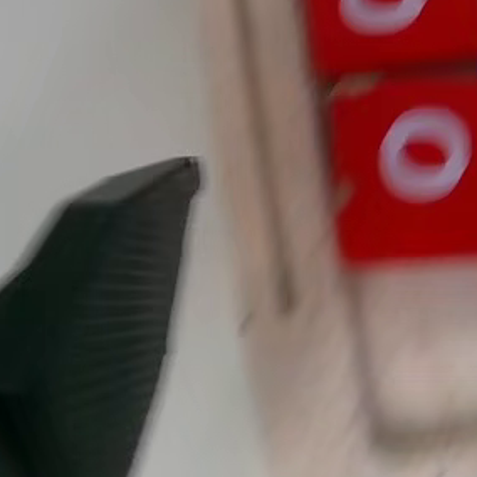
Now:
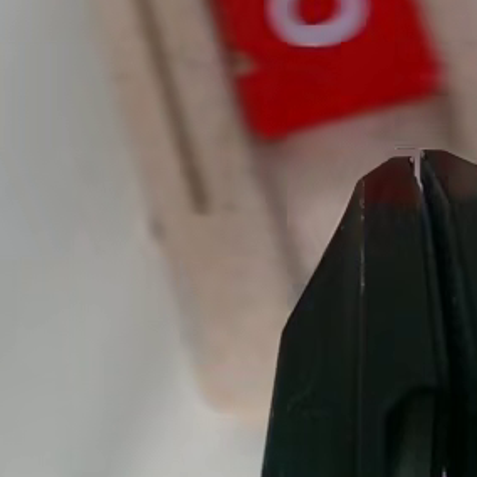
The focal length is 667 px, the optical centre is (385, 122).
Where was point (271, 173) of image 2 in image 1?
[358, 291]
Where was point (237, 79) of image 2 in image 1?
[339, 208]
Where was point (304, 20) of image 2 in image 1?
[409, 156]
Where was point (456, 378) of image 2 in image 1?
on the gripper
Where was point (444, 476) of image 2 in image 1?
on the gripper
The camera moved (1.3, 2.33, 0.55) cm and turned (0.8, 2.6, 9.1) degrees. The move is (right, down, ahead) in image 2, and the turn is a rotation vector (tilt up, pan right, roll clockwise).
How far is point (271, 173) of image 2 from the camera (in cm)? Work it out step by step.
Same point in image 1: (358, 291)
Lens distortion: small
With the camera's turn undone = (358, 291) rotated by (-0.8, -2.6, -9.1) degrees = (356, 306)
Shift in y = 306 − 173 = 133 px
Pixels from centre = 306 − 122 = 184 px
Depth = (focal length × move down − pixels from centre × move ahead) ÷ shift = (667 × 2.33 − 184 × 0.55) ÷ 133 = (1554.11 − 101.2) ÷ 133 = 1452.91 ÷ 133 = 10.9 cm
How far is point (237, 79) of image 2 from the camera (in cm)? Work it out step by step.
Same point in image 1: (339, 208)
Lens distortion: small
With the camera's turn undone = (339, 208) rotated by (-0.8, -2.6, -9.1) degrees = (324, 226)
Shift in y = 226 − 79 = 147 px
Pixels from centre = 226 − 122 = 104 px
Depth = (focal length × move down − pixels from centre × move ahead) ÷ shift = (667 × 2.33 − 104 × 0.55) ÷ 147 = (1554.11 − 57.2) ÷ 147 = 1496.91 ÷ 147 = 10.2 cm
